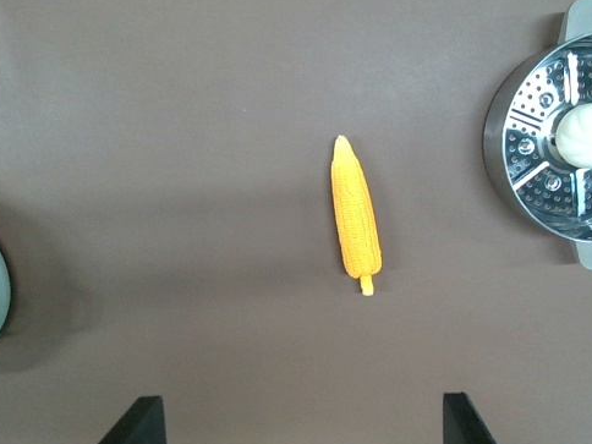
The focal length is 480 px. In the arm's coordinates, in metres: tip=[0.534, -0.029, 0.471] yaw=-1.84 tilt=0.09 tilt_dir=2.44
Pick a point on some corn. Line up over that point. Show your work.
Corn: pixel (357, 220)
Spot straight below the gripper: (338, 206)
Gap right in the image ≈ 0.024 m
Gap up in the image ≈ -0.016 m
Image right, in the arm's axes = (cos(yaw), sin(yaw)) = (cos(-1.84), sin(-1.84)) = (-0.266, -0.964)
Image up, in the arm's axes = (-sin(yaw), cos(yaw)) = (0.964, -0.266)
Move = gap right × image right + gap up × image up = 0.024 × (-0.266, -0.964) + (-0.016) × (0.964, -0.266) = (-0.022, -0.019) m
Goal = tip + move = (0.534, -0.029) + (-0.022, -0.019) = (0.512, -0.048) m
Length of the move = √((-0.022)² + (-0.019)²) = 0.029 m
Lined up already (within 0.02 m)? 0.029 ≥ 0.02, so no
